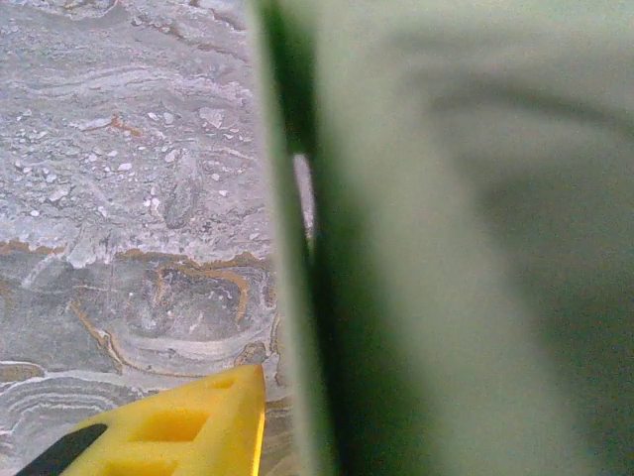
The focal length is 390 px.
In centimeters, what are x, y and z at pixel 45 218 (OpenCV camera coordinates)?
(-8.9, -0.6, 12.4)

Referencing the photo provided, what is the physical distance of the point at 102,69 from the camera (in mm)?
150

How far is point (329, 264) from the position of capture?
122 millimetres

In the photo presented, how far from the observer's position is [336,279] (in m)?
0.119

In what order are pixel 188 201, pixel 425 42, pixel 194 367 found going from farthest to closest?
pixel 425 42
pixel 188 201
pixel 194 367

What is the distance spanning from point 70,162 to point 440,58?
5.54 inches

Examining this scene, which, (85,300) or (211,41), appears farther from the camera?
(211,41)

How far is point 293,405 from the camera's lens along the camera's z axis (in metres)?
0.103

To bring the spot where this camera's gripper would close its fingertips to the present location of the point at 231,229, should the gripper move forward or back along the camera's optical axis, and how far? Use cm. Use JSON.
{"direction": "forward", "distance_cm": 3.0}

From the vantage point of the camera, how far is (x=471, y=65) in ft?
0.484

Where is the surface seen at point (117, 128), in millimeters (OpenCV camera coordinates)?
(-74, -40, 139)

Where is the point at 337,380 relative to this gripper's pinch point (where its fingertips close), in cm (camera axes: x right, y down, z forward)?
(0.3, 0.4, 1.5)

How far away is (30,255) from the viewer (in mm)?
119

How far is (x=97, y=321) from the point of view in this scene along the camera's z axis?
0.111 meters

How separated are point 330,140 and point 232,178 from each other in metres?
0.037

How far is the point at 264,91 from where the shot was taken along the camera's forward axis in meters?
0.147

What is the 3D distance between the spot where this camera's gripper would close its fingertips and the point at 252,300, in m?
0.035

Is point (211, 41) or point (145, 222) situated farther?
point (211, 41)

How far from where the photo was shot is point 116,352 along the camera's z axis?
0.108 meters

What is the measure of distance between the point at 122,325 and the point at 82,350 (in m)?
0.012

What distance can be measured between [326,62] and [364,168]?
0.051 metres

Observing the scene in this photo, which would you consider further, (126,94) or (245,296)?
(126,94)

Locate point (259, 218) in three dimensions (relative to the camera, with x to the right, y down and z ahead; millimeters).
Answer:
(-20, -6, 125)

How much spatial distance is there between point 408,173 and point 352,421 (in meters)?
0.078

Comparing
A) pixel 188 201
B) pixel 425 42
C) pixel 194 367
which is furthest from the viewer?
pixel 425 42

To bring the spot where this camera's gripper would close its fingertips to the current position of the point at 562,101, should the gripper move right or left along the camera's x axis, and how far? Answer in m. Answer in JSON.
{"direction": "right", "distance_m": 0.086}
